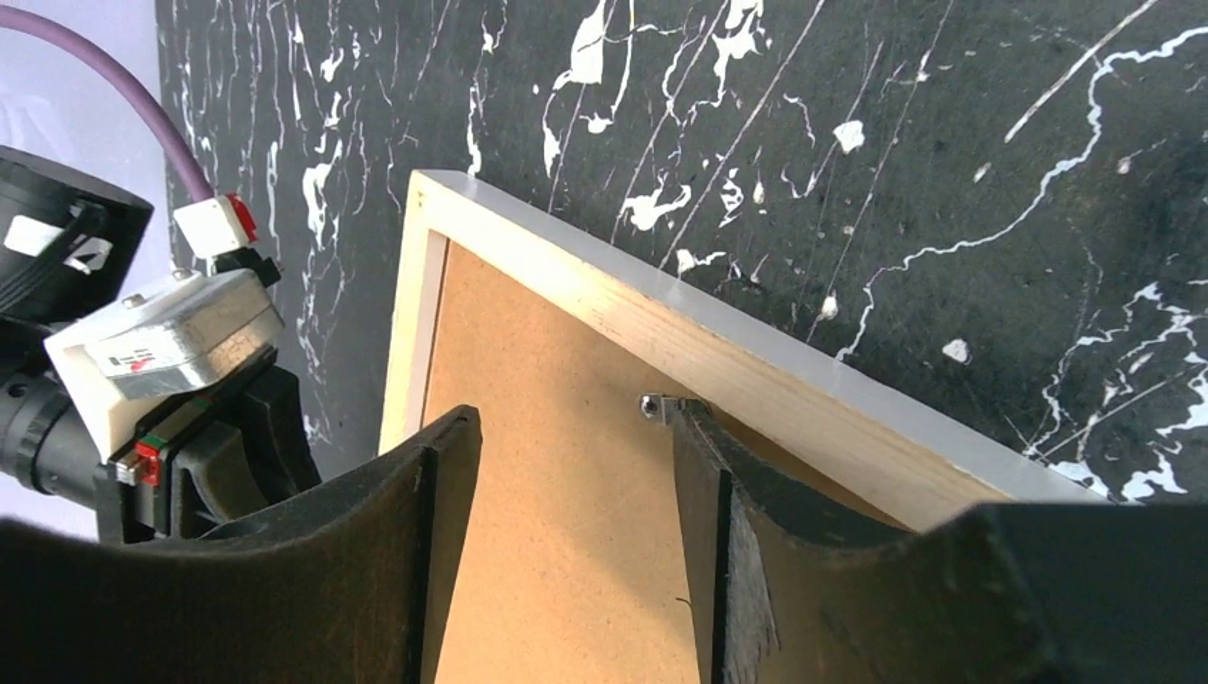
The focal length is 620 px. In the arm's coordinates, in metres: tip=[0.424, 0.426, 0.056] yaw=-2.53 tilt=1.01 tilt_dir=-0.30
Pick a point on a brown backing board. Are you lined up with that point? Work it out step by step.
Brown backing board: pixel (571, 613)
Where the gripper would land if lowered straight down: (639, 404)
Error right in the image ≈ -0.034 m
Error up in the image ≈ -0.078 m
Image right, in the arm's axes = (cos(yaw), sin(yaw)) = (cos(-2.53), sin(-2.53)) = (-0.819, -0.574)
Image up, in the arm's axes = (-sin(yaw), cos(yaw)) = (0.574, -0.819)
Move = error right · image right + error up · image up = -0.034 · (-0.819, -0.574) + (-0.078) · (0.574, -0.819) = (-0.017, 0.083) m
Target = tip + move = (0.424, 0.426) + (-0.017, 0.083) = (0.407, 0.509) m
Length of the move = √((-0.017)² + 0.083²) = 0.085 m
Lined up (within 0.02 m)? 0.085 ≥ 0.02, so no
